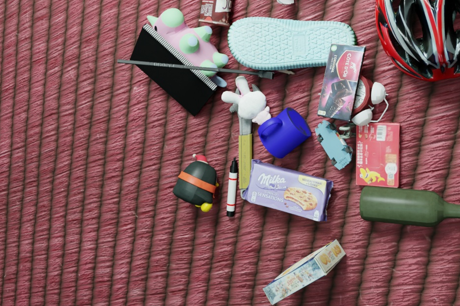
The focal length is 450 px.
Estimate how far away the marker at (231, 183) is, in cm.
109.2
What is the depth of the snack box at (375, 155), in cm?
94.5
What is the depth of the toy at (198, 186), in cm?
108.8
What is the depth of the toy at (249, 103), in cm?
102.2
